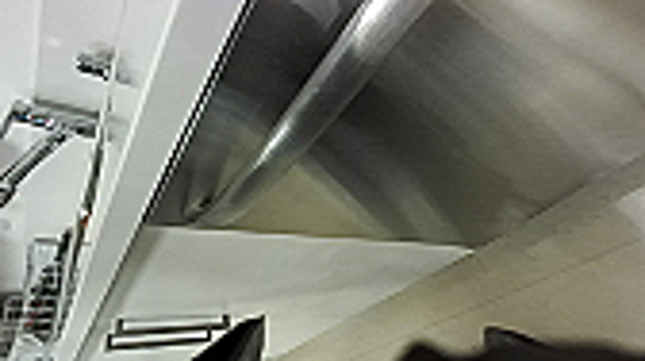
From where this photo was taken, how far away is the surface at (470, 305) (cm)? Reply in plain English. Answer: Seen from the camera, the surface at (470, 305) lies at a depth of 89.4 cm.
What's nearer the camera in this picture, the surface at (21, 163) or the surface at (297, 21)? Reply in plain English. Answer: In the depth comparison of the surface at (21, 163) and the surface at (297, 21), the closer one is the surface at (297, 21).
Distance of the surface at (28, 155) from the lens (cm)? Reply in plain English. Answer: The image puts the surface at (28, 155) at a depth of 94.8 cm.
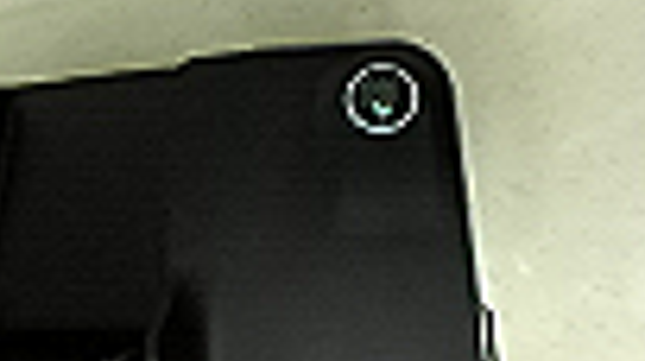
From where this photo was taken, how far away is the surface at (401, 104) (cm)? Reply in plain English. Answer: Seen from the camera, the surface at (401, 104) lies at a depth of 43.4 cm.
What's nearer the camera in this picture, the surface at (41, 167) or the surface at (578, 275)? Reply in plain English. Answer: In the depth comparison of the surface at (41, 167) and the surface at (578, 275), the closer one is the surface at (41, 167).
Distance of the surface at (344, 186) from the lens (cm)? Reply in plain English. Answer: The image puts the surface at (344, 186) at a depth of 43.2 cm.
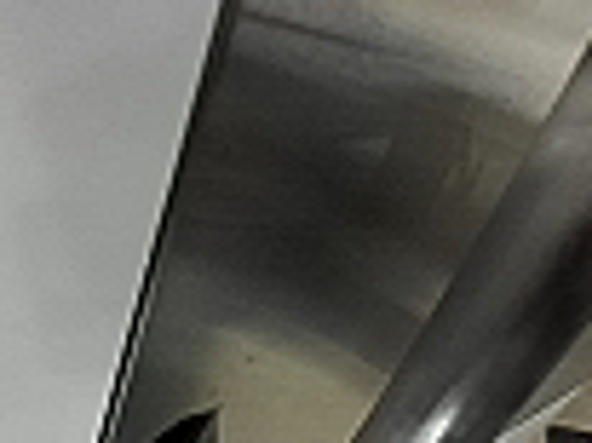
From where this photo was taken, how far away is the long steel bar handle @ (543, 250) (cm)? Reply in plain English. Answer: Seen from the camera, the long steel bar handle @ (543, 250) lies at a depth of 14.1 cm.
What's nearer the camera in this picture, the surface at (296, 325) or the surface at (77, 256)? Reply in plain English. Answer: In the depth comparison of the surface at (296, 325) and the surface at (77, 256), the closer one is the surface at (77, 256).
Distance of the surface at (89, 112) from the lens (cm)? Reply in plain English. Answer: The image puts the surface at (89, 112) at a depth of 10.2 cm.
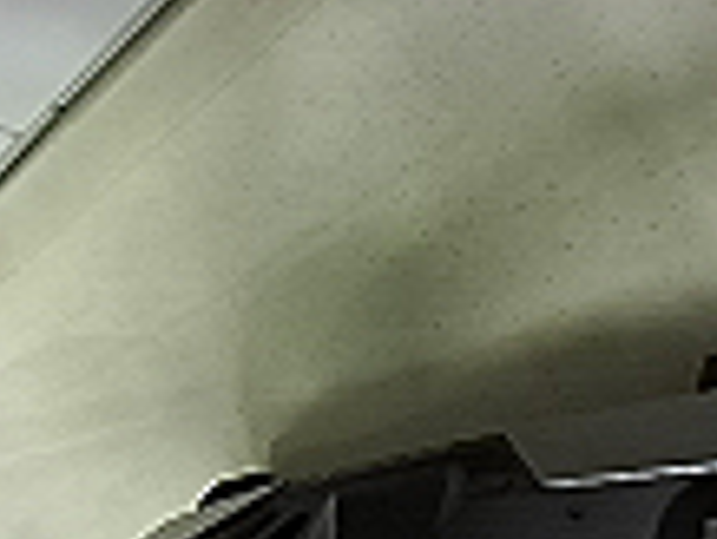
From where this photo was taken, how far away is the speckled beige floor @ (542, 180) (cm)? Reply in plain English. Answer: Seen from the camera, the speckled beige floor @ (542, 180) lies at a depth of 60.3 cm.
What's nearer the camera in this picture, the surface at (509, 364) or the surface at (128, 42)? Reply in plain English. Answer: In the depth comparison of the surface at (509, 364) and the surface at (128, 42), the closer one is the surface at (509, 364).
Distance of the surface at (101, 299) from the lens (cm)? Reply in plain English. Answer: The image puts the surface at (101, 299) at a depth of 100.7 cm.
